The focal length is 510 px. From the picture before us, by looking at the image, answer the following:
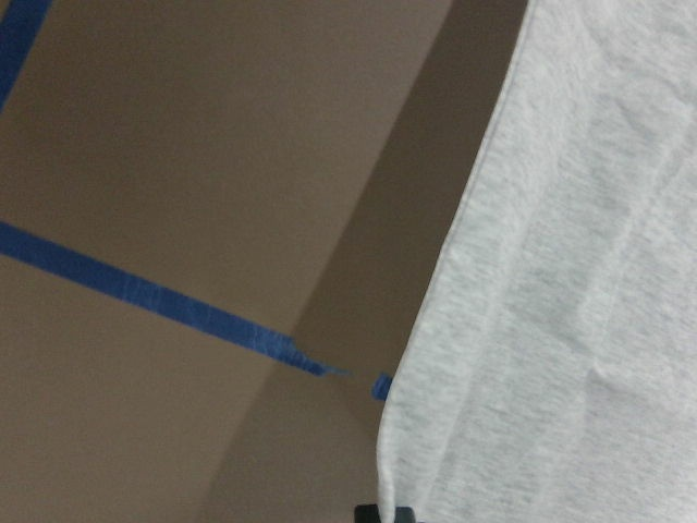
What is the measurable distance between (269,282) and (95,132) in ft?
0.25

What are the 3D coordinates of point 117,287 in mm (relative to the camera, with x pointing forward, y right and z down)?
(175, -80, 8)

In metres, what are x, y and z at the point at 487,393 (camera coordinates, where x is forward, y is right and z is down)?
(0.206, 0.056, 0.053)

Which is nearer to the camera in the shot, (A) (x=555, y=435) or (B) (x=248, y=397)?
(B) (x=248, y=397)

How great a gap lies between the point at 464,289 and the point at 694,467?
0.501 ft

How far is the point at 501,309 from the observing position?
0.20m

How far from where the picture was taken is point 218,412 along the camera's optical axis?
0.623 ft

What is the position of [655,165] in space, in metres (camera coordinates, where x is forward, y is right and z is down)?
(0.212, 0.128, -0.042)

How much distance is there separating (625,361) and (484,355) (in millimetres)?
69

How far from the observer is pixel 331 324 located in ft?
0.64

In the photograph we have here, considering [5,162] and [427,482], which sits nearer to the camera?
[5,162]

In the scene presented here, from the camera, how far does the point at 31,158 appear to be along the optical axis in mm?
162

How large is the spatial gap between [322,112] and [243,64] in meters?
0.03

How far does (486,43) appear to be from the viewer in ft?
0.62

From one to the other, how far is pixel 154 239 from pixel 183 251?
10 mm

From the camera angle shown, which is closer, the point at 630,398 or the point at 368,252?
the point at 368,252

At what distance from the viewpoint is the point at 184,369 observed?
0.18 metres

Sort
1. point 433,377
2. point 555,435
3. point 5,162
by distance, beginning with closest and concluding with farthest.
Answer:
point 5,162
point 433,377
point 555,435

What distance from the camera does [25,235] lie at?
0.17 meters

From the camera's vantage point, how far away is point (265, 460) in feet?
0.65

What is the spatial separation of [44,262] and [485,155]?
0.16 metres

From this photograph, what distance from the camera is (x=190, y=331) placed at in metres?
0.18

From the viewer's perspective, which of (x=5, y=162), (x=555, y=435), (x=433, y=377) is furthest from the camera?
(x=555, y=435)
